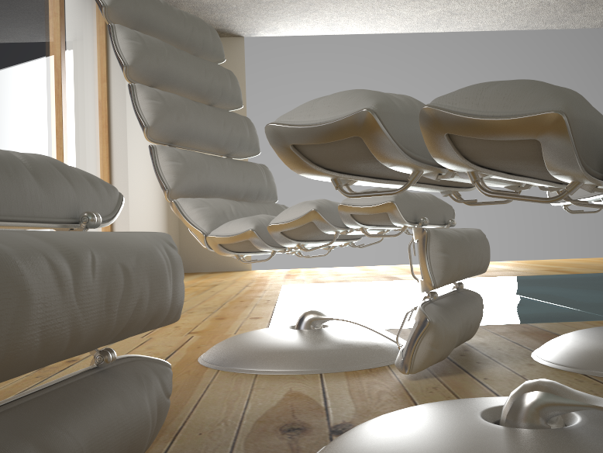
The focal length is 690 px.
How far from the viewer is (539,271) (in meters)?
5.08

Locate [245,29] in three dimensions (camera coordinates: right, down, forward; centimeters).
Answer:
(-57, -200, 695)

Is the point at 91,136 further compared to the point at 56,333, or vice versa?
the point at 91,136

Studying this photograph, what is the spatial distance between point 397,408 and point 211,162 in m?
0.84

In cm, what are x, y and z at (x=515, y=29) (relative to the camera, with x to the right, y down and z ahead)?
(227, -209, 720)

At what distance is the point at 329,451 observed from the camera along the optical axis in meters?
0.83

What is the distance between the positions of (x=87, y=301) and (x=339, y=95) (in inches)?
11.7

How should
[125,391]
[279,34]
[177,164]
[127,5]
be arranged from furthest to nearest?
[279,34] → [127,5] → [177,164] → [125,391]

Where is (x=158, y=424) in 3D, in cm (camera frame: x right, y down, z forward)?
(-17, 24, 85)

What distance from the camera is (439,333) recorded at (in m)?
1.34

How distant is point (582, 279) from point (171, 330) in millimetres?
2674

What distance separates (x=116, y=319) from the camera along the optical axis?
682 millimetres

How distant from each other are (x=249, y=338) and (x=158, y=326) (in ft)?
2.70

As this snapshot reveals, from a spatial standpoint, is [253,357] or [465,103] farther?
[253,357]

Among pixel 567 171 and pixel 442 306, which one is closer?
pixel 567 171

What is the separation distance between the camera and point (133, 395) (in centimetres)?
79

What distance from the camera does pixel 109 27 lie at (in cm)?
165

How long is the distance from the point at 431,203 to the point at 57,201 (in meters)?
1.05

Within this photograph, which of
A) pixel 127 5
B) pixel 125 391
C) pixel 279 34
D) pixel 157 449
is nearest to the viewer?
pixel 125 391

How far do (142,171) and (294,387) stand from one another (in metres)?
4.48

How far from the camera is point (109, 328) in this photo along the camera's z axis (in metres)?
0.67

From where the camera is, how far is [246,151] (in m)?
2.04

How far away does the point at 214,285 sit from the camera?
4.73 meters
